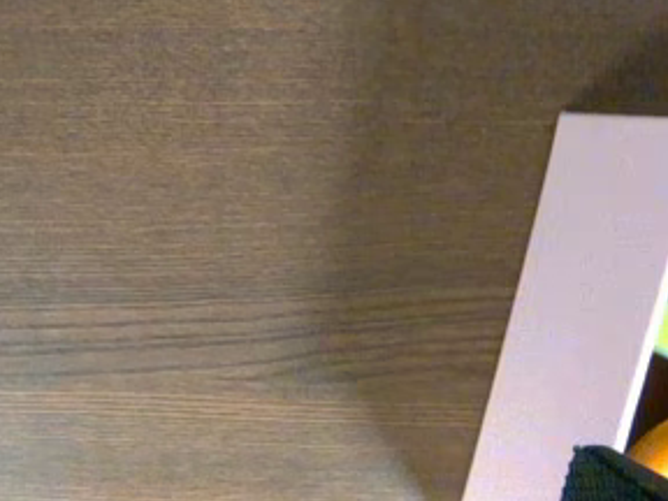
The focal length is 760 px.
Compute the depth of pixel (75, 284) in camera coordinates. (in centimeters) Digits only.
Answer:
30.5
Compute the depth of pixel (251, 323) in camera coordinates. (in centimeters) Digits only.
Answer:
31.6
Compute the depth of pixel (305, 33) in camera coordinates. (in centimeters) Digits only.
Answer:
29.6
